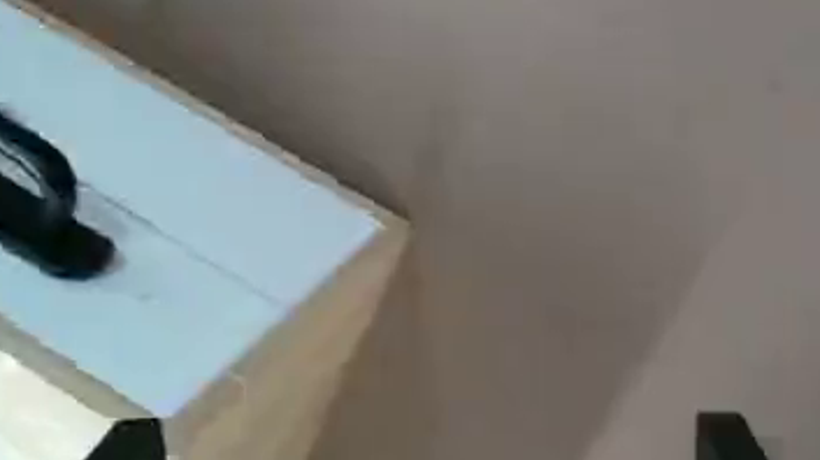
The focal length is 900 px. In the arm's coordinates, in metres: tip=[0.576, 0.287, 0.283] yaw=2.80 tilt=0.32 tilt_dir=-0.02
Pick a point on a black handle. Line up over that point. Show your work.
Black handle: at (33, 224)
Where the gripper would land: (653, 100)
Error right in the image ≈ -0.201 m
Error up in the image ≈ -0.023 m
Image right, in the arm's axes = (cos(yaw), sin(yaw)) = (cos(2.80), sin(2.80)) = (-0.942, 0.335)
Image up, in the arm's axes = (-sin(yaw), cos(yaw)) = (-0.335, -0.942)
Move = error right * image right + error up * image up = -0.201 * (-0.942, 0.335) + (-0.023) * (-0.335, -0.942) = (0.197, -0.046) m
Goal = tip + move = (0.576, 0.287) + (0.197, -0.046) = (0.773, 0.241) m
Distance to move = sqrt(0.197^2 + (-0.046)^2) = 0.202 m
Lined up before the move (within 0.02 m)? 0.202 >= 0.02, so no
